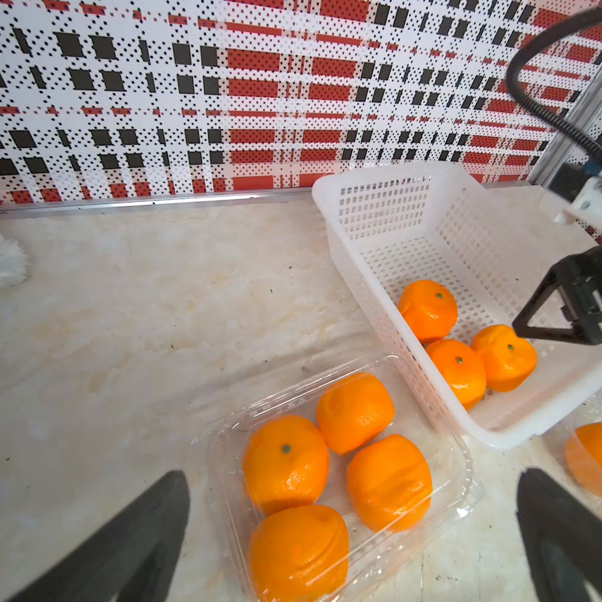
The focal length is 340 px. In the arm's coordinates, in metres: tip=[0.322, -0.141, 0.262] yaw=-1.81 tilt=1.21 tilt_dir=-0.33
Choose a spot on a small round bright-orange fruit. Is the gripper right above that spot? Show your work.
Small round bright-orange fruit: pixel (288, 454)
Spot straight below the gripper: (292, 564)
Error right in the image ≈ -0.010 m
Error up in the image ≈ 0.067 m
Image right, in the arm's axes = (cos(yaw), sin(yaw)) = (cos(-1.81), sin(-1.81)) = (-0.237, -0.972)
Image up, in the arm's axes = (-sin(yaw), cos(yaw)) = (0.972, -0.237)
Move = error right × image right + error up × image up = -0.010 × (-0.237, -0.972) + 0.067 × (0.972, -0.237) = (0.067, -0.006) m
Goal = tip + move = (0.322, -0.141) + (0.067, -0.006) = (0.389, -0.147) m
Distance to move = √(0.067² + (-0.006)²) = 0.067 m
Lined up (within 0.02 m)? 0.067 ≥ 0.02, so no
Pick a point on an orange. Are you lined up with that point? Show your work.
Orange: pixel (388, 471)
Spot straight below the gripper: (292, 564)
Error right in the image ≈ 0.075 m
Error up in the image ≈ 0.063 m
Image right, in the arm's axes = (cos(yaw), sin(yaw)) = (cos(-1.81), sin(-1.81)) = (-0.237, -0.972)
Image up, in the arm's axes = (-sin(yaw), cos(yaw)) = (0.972, -0.237)
Move = error right × image right + error up × image up = 0.075 × (-0.237, -0.972) + 0.063 × (0.972, -0.237) = (0.043, -0.088) m
Goal = tip + move = (0.322, -0.141) + (0.043, -0.088) = (0.365, -0.229) m
Distance to move = √(0.043² + (-0.088)²) = 0.098 m
Lined up (within 0.02 m)? 0.098 ≥ 0.02, so no
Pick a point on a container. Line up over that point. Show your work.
Container: pixel (382, 550)
Spot straight below the gripper: (292, 564)
Error right in the image ≈ 0.083 m
Error up in the image ≈ 0.017 m
Image right, in the arm's axes = (cos(yaw), sin(yaw)) = (cos(-1.81), sin(-1.81)) = (-0.237, -0.972)
Image up, in the arm's axes = (-sin(yaw), cos(yaw)) = (0.972, -0.237)
Move = error right × image right + error up × image up = 0.083 × (-0.237, -0.972) + 0.017 × (0.972, -0.237) = (-0.003, -0.085) m
Goal = tip + move = (0.322, -0.141) + (-0.003, -0.085) = (0.319, -0.226) m
Distance to move = √((-0.003)² + (-0.085)²) = 0.085 m
Lined up before moving (within 0.02 m)? 0.085 ≥ 0.02, so no
